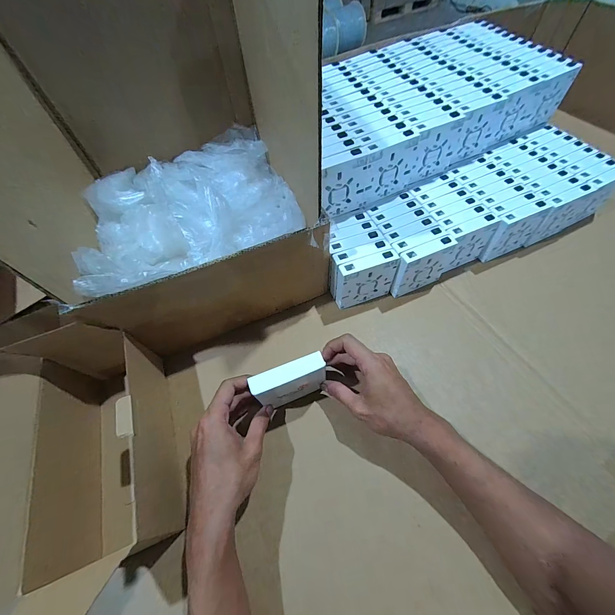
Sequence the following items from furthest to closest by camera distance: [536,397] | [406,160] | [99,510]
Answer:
[406,160] → [536,397] → [99,510]

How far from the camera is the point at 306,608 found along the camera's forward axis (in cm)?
28.0

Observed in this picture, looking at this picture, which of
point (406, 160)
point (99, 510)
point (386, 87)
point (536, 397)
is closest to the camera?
point (99, 510)

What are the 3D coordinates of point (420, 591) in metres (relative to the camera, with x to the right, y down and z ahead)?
(0.110, 0.278, 0.282)

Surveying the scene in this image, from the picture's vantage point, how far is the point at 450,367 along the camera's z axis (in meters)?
0.399

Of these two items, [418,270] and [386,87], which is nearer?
[418,270]

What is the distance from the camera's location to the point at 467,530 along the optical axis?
11.85 inches

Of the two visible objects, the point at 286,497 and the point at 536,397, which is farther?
the point at 536,397

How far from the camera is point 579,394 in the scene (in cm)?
36.5

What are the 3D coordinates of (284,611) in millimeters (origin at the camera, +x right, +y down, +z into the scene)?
(-23, 293, 277)

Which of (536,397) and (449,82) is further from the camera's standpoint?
(449,82)

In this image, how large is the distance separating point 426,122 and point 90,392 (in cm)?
58.8

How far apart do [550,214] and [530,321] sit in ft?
0.572

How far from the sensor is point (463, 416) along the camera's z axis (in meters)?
0.363

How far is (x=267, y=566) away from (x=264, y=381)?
0.608 ft

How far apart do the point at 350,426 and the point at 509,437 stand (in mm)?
188

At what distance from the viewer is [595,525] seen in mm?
301

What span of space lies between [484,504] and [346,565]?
6.02 inches

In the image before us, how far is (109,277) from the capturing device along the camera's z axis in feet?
0.989

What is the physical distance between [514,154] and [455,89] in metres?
0.154

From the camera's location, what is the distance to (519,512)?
25.8 centimetres

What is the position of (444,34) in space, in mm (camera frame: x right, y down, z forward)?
(266, -528, 558)

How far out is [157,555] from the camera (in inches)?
12.00
